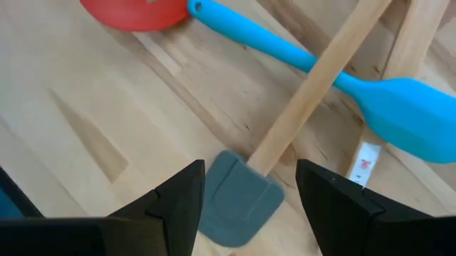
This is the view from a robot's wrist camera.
### In the picture, does the blue spatula seen at 409,110 sit to the left or to the right of the jaws of the gripper?
right

### On which side of the gripper does the wooden handle seen at 287,128 appear in the picture, right or left?
right

### To increase the distance from the blue spatula seen at 409,110, which vertical direction in the image should the gripper take?
down

